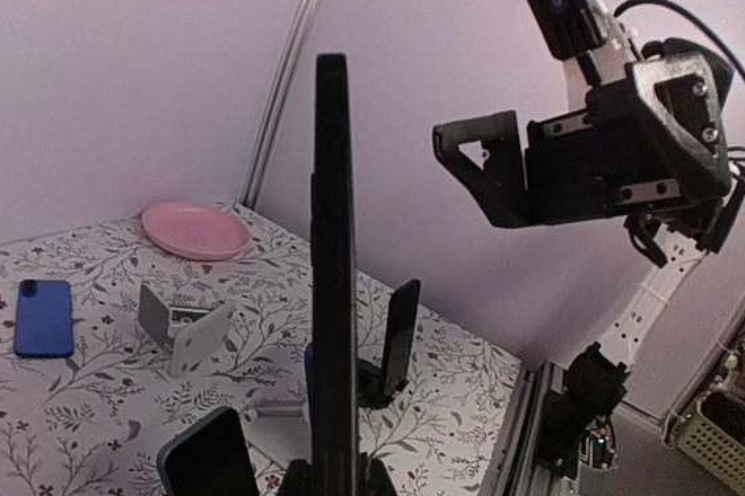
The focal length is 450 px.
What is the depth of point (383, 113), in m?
0.846
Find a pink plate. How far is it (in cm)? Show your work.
Position in the image: (203, 234)
Edges: (142, 222), (248, 242)
Span in pixels = √((248 − 142)² + (242 − 222)²) = 108 px
Actual span ≈ 19.1 cm
Distance from the camera = focal length × actual span / span in pixels = 450 × 19.1 / 108 = 79.6 cm
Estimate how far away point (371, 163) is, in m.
0.880
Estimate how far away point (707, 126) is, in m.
0.137
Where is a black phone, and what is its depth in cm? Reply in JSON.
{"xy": [205, 473], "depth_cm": 25.0}
